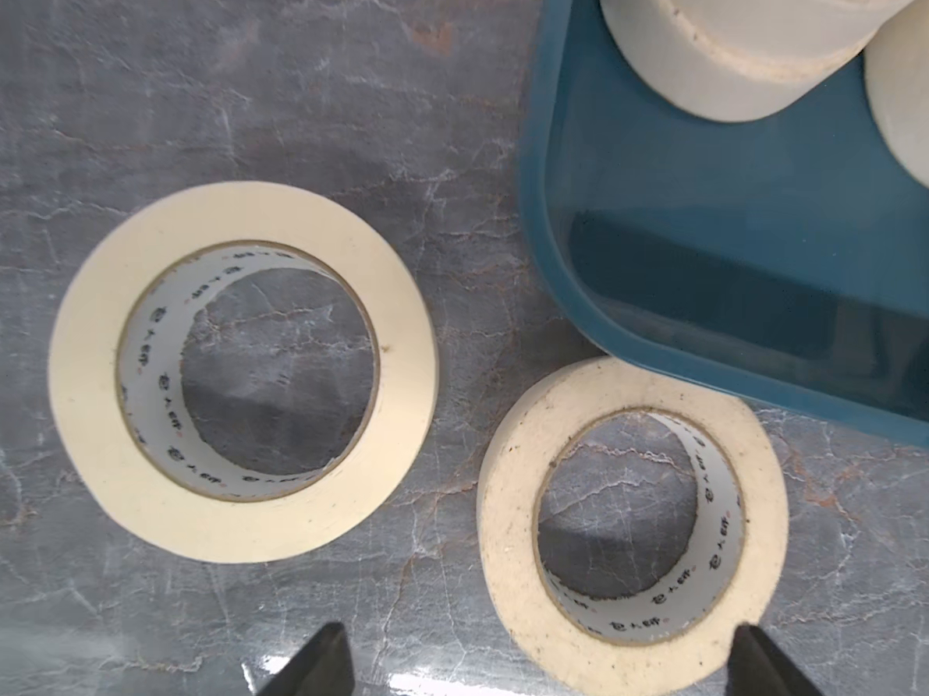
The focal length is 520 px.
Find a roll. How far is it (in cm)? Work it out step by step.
Pixel: (211, 510)
Opposite edges: (148, 206), (337, 536)
Size in the image = √((337 - 148)² + (536 - 206)²) = 380 px
Actual size ≈ 11.5 cm
Depth = focal length × actual size / size in the image = 520 × 11.5 / 380 = 15.7 cm
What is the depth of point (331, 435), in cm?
20.5
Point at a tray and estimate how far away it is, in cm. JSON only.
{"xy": [747, 253], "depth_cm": 23.3}
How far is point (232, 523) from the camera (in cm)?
16.5
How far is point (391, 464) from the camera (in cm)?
17.3
